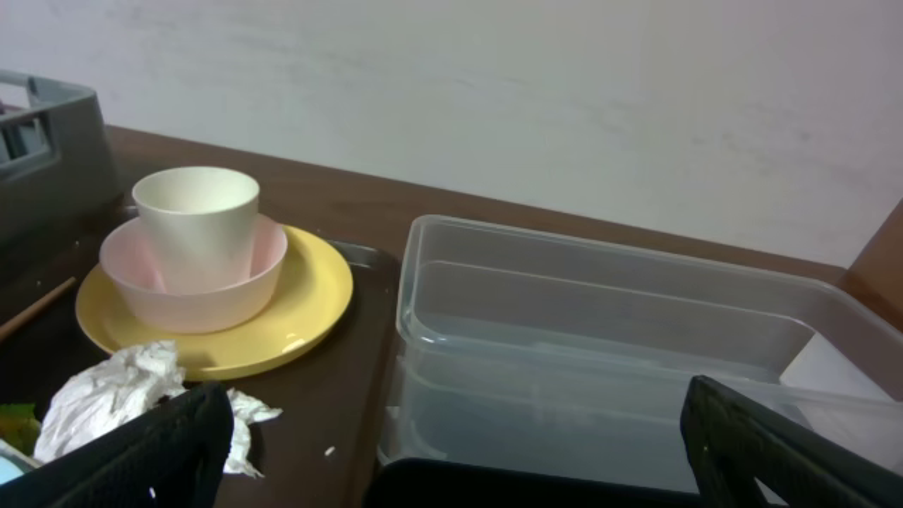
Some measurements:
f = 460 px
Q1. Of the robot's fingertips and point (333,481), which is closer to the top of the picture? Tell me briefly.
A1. The robot's fingertips are nearer the top of the picture than point (333,481).

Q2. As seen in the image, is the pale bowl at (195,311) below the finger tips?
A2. No.

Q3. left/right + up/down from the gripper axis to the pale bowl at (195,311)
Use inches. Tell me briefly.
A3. You'd move 6.4 inches to the left and 3.4 inches down.

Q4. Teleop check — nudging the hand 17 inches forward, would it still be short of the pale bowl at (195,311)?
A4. No

